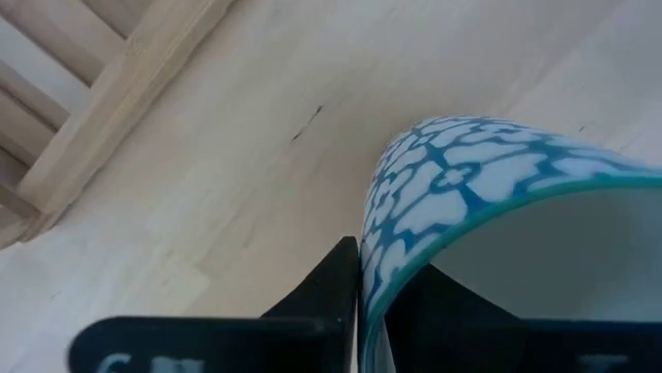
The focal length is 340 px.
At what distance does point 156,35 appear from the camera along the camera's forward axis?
0.414 ft

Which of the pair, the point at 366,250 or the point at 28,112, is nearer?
the point at 366,250

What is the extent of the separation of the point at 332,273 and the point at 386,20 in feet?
0.39

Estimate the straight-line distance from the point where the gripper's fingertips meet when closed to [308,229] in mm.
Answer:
64

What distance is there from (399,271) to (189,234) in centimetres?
13.1

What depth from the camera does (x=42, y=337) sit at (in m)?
0.18

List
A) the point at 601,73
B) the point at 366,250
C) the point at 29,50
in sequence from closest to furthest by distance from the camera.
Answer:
the point at 366,250 → the point at 29,50 → the point at 601,73

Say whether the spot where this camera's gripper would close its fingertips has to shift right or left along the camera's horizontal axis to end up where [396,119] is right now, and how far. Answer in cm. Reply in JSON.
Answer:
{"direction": "right", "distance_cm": 1.9}

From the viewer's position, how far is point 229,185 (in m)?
0.16

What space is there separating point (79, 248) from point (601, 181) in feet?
0.67

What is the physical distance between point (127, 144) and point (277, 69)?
77mm

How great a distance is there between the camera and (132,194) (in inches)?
6.25

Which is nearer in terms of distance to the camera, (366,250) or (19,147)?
(366,250)

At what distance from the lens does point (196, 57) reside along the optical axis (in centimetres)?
14.3

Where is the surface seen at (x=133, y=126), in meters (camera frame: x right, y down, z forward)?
(-0.089, -0.028, 0.148)

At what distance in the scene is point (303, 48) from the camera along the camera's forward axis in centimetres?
14.7

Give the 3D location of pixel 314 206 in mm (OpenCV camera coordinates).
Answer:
(-9, 8, 167)

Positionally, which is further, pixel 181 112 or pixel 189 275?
pixel 189 275

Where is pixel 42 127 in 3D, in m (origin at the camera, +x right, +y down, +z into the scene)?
(-0.128, -0.027, 0.145)

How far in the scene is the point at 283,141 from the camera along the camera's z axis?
157mm

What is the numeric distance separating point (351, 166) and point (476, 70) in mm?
73

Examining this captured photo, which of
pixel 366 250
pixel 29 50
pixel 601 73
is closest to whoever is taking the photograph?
pixel 366 250

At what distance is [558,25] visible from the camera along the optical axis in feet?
0.50

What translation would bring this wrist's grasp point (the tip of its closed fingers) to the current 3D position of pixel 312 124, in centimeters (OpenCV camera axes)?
(-2.0, -4.9, 4.6)

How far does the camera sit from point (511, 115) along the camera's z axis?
0.528ft

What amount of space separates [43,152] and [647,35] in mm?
272

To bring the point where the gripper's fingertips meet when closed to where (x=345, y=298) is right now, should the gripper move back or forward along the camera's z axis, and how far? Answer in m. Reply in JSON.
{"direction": "back", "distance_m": 0.044}
